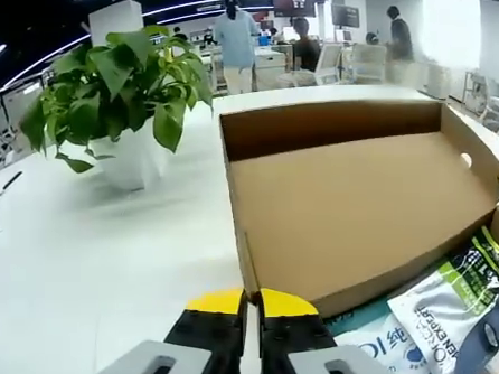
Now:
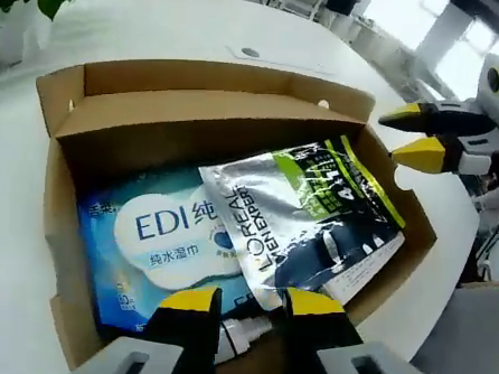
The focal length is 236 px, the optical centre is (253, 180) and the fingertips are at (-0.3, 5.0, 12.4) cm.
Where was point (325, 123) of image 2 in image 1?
[471, 227]
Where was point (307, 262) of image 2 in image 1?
[474, 354]
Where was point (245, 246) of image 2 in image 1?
[433, 357]
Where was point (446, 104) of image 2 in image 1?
out of view
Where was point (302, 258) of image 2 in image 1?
[471, 351]
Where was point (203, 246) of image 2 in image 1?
[399, 365]
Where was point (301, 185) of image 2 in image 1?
[464, 289]
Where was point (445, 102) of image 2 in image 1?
out of view
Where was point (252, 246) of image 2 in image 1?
[437, 355]
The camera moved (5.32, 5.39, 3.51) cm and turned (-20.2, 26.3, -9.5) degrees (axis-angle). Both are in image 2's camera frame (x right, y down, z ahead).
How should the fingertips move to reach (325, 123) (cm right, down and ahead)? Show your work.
In image 1: (471, 227)
Lens distortion: too large to triangulate
Estimated depth ≈ 21.2 cm
Right of the camera ≈ 6.8 cm
Down from the camera ≈ -5.4 cm
From the fingertips = (right, down, depth) - fingertips = (6.8, -5.4, 21.2) - (-0.3, 5.0, 12.4) = (7.1, -10.4, 8.8) cm
Between the fingers? no
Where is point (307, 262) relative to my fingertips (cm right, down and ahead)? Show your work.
In image 1: (474, 354)
Lens distortion: too large to triangulate
Estimated depth ≈ 14.7 cm
Right of the camera ≈ 3.6 cm
Down from the camera ≈ 5.4 cm
From the fingertips = (right, down, depth) - fingertips = (3.6, 5.4, 14.7) - (-0.3, 5.0, 12.4) = (3.9, 0.4, 2.3) cm
Between the fingers? no
